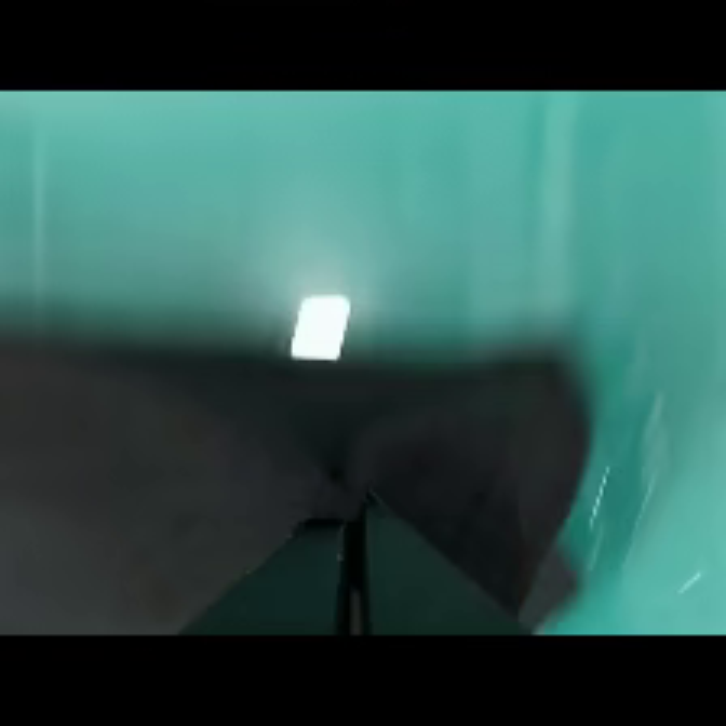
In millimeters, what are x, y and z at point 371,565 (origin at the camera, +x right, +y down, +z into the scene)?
(10, 28, 130)

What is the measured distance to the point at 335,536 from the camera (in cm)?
14.1

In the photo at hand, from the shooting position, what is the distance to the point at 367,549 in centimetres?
13.5

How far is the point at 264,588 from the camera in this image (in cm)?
11.7

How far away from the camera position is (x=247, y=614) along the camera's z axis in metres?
0.109

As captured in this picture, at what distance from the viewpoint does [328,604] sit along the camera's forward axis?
4.45 inches

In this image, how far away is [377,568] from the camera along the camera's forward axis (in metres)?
0.129

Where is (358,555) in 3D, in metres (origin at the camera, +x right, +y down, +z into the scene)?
(0.008, 0.030, 0.145)

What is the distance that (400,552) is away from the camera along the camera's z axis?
135mm

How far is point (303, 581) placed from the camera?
121 mm

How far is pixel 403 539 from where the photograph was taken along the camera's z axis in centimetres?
14.1
